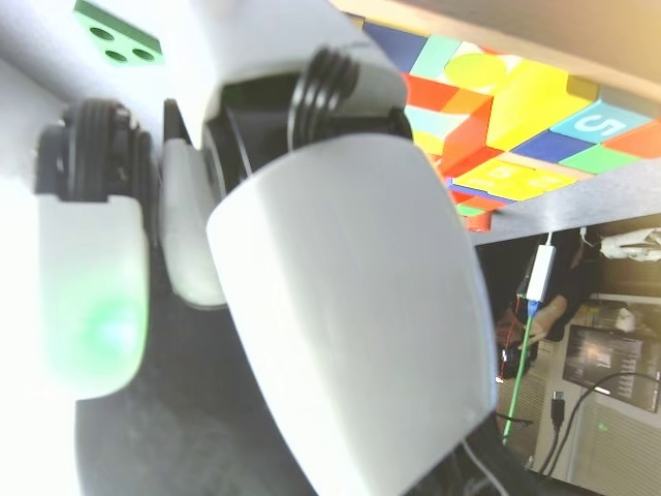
From the viewpoint of this photo, pixel <616, 344> is 72 inches away.
The difference in camera distance, pixel <482, 223> minus pixel <506, 36>, is 12 inches.
A string stretched from pixel <531, 291> to pixel <18, 61> would measure 26 inches.
